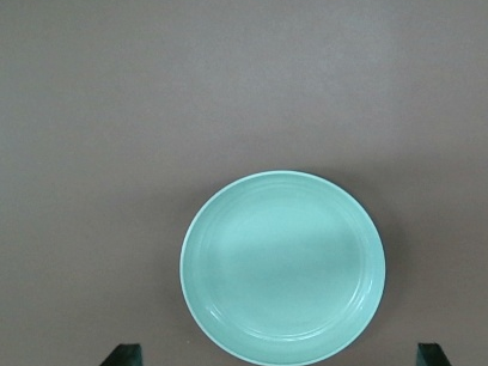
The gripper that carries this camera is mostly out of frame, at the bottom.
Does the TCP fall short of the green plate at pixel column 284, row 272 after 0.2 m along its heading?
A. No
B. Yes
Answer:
B.
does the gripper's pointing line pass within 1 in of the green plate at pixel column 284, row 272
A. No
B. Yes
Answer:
A.
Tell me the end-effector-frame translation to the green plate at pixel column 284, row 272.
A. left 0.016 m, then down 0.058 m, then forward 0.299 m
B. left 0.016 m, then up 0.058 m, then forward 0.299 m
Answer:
A.
